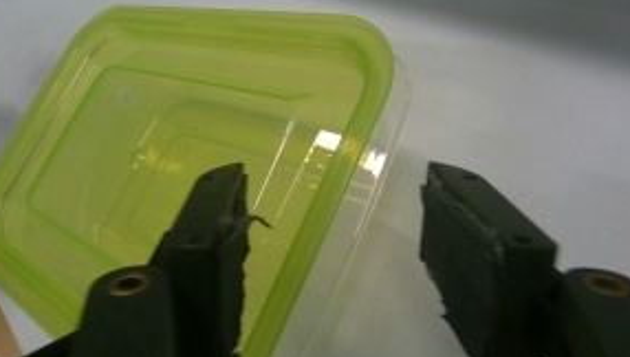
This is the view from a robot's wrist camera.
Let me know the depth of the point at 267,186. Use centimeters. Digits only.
18.1
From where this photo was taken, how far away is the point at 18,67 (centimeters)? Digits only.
32.4
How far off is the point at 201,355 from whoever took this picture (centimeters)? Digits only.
7.9
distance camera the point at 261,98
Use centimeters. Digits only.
19.8
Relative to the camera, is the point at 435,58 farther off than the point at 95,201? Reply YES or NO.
NO
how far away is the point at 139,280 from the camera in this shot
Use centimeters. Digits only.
6.9
